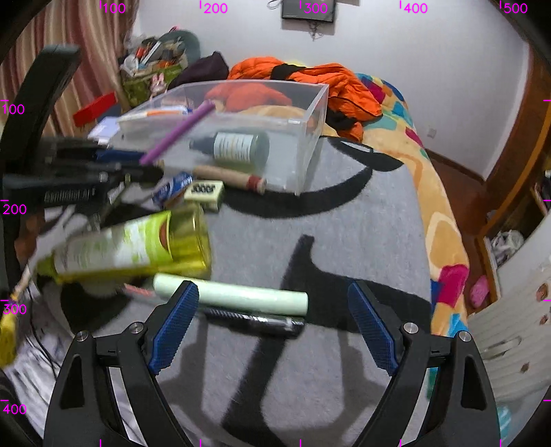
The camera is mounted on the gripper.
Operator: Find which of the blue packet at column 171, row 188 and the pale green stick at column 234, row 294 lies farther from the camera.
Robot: the blue packet
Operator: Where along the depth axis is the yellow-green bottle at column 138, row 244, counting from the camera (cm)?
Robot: 12.7cm
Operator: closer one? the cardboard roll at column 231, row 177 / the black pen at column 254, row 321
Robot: the black pen
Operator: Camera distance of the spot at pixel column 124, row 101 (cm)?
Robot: 135.4cm
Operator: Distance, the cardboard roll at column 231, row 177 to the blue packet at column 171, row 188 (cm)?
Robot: 6.6cm
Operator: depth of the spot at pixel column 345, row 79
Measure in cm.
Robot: 59.9cm
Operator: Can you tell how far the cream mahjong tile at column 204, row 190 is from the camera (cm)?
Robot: 18.6cm
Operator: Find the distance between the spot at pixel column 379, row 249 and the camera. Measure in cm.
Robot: 16.4cm
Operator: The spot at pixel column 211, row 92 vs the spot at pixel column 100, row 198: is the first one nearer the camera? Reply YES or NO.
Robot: NO
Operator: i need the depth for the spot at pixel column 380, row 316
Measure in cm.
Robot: 7.5cm
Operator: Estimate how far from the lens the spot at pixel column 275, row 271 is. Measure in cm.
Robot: 15.6cm
